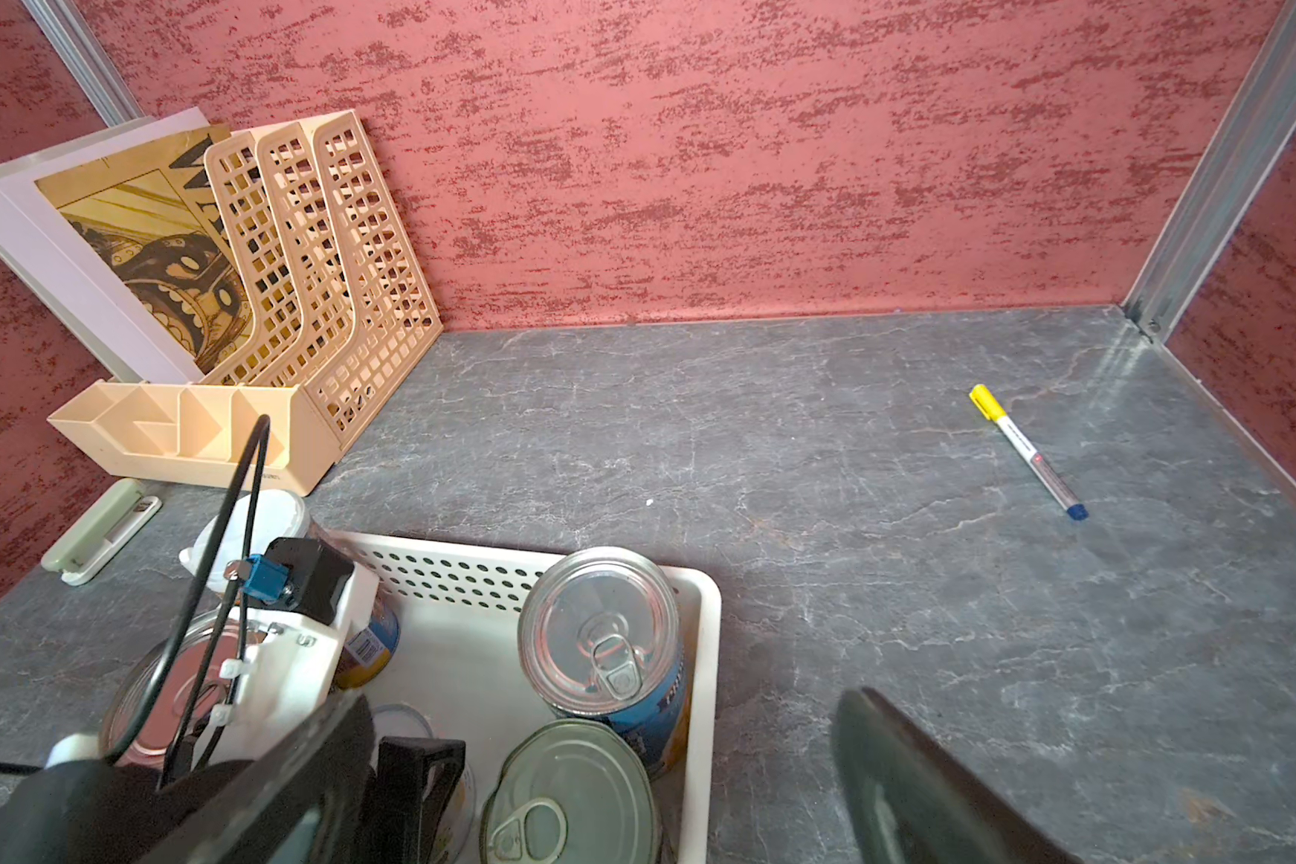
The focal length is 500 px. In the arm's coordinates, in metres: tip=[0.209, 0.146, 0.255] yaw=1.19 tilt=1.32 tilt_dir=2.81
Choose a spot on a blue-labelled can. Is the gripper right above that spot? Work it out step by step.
Blue-labelled can: at (600, 633)
Going straight down, the gripper lands: below the image
Gap right in the image: about -0.026 m
Gap up in the image: about 0.094 m
Image right, in the arm's axes = (cos(yaw), sin(yaw)) = (cos(1.19), sin(1.19)) = (0.372, 0.928)
Image up, in the arm's axes = (-sin(yaw), cos(yaw)) = (-0.928, 0.372)
Move = gap right * image right + gap up * image up = -0.026 * (0.372, 0.928) + 0.094 * (-0.928, 0.372) = (-0.097, 0.011) m
Goal = tip + move = (0.209, 0.146) + (-0.097, 0.011) = (0.112, 0.157) m
Length of the move = sqrt((-0.097)^2 + 0.011^2) = 0.098 m
Lined up (within 0.02 m)? 0.098 >= 0.02, so no
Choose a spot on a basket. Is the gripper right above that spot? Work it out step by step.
Basket: at (456, 590)
Going straight down, the gripper lands: below the image
Gap right in the image: about -0.149 m
Gap up in the image: about 0.176 m
Image right, in the arm's axes = (cos(yaw), sin(yaw)) = (cos(1.19), sin(1.19)) = (0.372, 0.928)
Image up, in the arm's axes = (-sin(yaw), cos(yaw)) = (-0.928, 0.372)
Move = gap right * image right + gap up * image up = -0.149 * (0.372, 0.928) + 0.176 * (-0.928, 0.372) = (-0.219, -0.073) m
Goal = tip + move = (0.209, 0.146) + (-0.219, -0.073) = (-0.010, 0.073) m
Length of the move = sqrt((-0.219)^2 + (-0.073)^2) = 0.231 m
Lined up (within 0.02 m)? 0.231 >= 0.02, so no
